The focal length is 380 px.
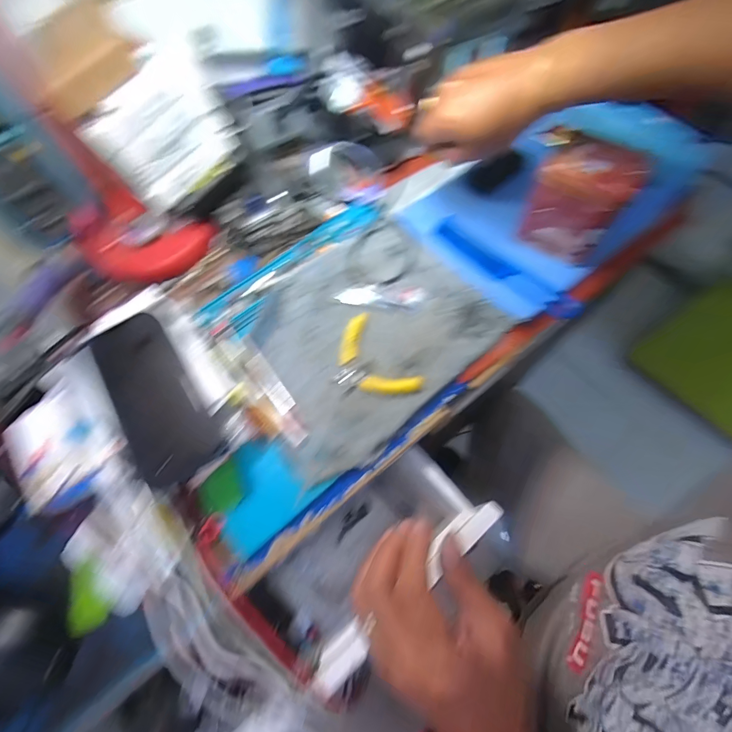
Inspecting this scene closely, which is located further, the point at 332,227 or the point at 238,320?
the point at 332,227

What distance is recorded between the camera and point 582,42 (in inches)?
12.14

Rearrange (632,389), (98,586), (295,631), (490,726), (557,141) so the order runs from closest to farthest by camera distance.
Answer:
(490,726) < (98,586) < (295,631) < (557,141) < (632,389)

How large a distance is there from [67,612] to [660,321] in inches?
62.16

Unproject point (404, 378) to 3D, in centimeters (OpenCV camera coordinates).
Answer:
(4.0, 1.3, 39.0)

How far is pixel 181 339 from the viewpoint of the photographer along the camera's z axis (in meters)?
0.36

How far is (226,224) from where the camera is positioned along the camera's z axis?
0.47m

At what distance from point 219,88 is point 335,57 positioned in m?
0.16

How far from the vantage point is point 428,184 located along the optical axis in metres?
0.49

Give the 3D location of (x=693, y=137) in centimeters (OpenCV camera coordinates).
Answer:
(41.4, -28.9, 47.8)

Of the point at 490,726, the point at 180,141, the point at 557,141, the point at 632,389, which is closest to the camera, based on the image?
the point at 490,726

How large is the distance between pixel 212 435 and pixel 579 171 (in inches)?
16.78

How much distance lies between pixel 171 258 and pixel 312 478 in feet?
1.05

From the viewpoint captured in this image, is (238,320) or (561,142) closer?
(238,320)

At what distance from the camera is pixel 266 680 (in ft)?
0.98

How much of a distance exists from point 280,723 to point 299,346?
0.33 metres

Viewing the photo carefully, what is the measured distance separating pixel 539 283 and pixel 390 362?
20.0 cm

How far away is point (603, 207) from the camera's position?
1.215 ft

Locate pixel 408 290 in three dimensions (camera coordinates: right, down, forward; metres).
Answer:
(0.049, -0.086, 0.431)

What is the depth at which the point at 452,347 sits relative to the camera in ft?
1.33

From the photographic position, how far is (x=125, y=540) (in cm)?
33.3

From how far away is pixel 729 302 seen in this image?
1.15 metres
